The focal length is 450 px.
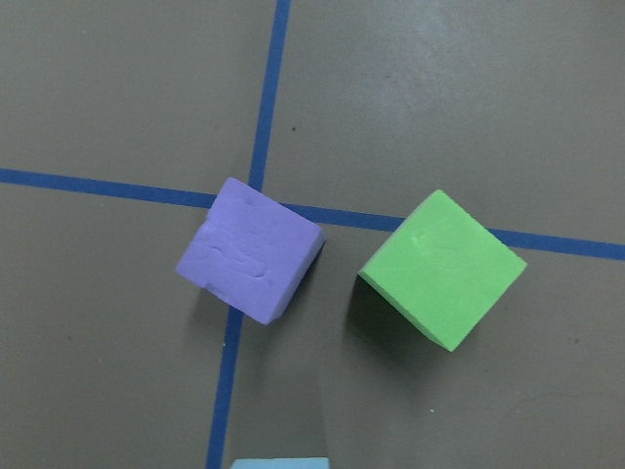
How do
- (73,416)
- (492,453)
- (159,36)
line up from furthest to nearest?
1. (159,36)
2. (73,416)
3. (492,453)

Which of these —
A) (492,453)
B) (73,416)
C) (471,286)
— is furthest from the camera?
(73,416)

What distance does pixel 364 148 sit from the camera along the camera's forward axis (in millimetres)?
305

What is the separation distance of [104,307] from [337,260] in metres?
0.161

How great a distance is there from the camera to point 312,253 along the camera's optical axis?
0.868 feet

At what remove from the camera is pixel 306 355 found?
0.293 m

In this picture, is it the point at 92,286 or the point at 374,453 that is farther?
the point at 92,286

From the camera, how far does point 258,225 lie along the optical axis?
0.808 ft

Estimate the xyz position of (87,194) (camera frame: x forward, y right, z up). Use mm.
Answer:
(315, -158, 27)

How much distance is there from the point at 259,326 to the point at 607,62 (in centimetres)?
29.2

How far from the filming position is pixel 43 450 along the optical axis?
0.976 ft

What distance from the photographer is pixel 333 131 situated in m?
0.308

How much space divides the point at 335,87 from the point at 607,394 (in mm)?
263

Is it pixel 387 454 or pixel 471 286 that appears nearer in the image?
pixel 471 286

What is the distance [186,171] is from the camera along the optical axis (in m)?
0.312

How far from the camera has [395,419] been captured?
28.5cm

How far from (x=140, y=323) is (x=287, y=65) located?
0.204 meters

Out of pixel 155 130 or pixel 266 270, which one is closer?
pixel 266 270

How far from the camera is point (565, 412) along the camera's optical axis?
0.912 ft

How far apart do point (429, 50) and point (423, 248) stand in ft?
0.506

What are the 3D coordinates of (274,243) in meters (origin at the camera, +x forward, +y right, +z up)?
(0.244, -0.020, -0.006)

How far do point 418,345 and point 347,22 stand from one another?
225 millimetres

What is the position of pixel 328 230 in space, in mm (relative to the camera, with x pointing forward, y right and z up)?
(301, 11, 2)
